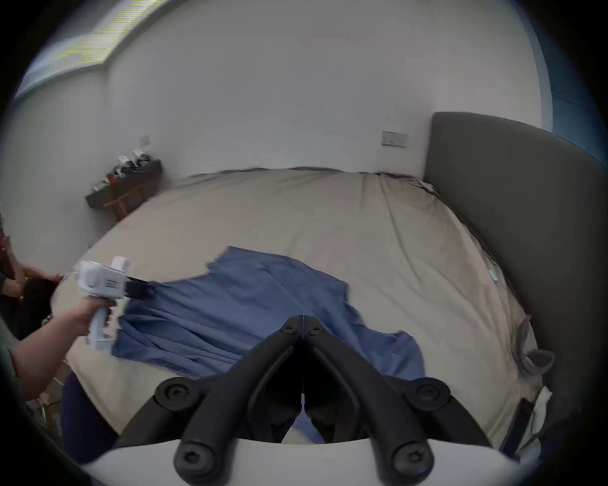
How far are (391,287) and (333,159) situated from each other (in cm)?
101.0

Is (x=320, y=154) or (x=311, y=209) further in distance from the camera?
(x=320, y=154)

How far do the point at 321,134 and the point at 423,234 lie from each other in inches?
35.19

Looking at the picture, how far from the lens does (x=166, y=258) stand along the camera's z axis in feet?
1.651

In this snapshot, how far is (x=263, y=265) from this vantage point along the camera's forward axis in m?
0.464

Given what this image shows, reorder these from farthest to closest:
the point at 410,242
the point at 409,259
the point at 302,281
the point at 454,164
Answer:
the point at 454,164
the point at 410,242
the point at 409,259
the point at 302,281

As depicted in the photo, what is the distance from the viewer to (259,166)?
1255 mm

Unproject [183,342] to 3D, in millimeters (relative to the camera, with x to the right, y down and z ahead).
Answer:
(-237, 195, 272)

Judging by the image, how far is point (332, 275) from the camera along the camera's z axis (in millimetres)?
442

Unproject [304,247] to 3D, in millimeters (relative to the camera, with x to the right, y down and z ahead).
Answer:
(0, 12, 535)

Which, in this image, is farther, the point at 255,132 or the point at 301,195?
the point at 255,132

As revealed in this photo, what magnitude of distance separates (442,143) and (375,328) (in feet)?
3.545

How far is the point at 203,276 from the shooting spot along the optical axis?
17.10 inches

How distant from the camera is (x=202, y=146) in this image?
1184 millimetres

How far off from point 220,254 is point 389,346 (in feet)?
1.639

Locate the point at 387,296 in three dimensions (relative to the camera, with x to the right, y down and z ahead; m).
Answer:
(0.193, 0.125, 0.382)

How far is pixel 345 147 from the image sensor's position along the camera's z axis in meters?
1.087

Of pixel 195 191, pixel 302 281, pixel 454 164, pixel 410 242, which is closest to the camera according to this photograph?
pixel 302 281

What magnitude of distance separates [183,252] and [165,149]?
4.661 ft

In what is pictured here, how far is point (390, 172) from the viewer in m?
1.128

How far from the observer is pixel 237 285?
0.410m

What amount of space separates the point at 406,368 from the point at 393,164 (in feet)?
4.028

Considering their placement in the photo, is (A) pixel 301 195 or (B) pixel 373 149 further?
(B) pixel 373 149
